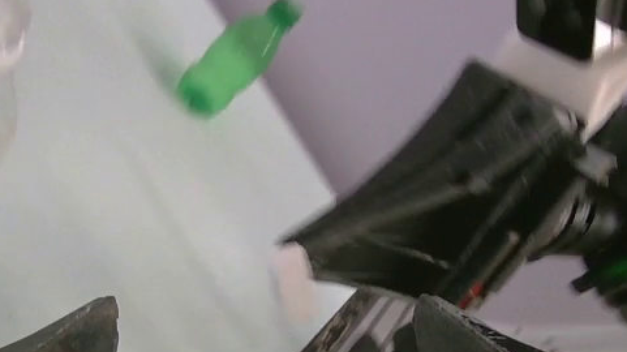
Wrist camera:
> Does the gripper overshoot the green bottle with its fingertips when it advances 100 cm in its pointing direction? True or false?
True.
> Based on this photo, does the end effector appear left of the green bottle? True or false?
False.
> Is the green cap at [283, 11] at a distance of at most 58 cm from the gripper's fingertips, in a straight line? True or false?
True.
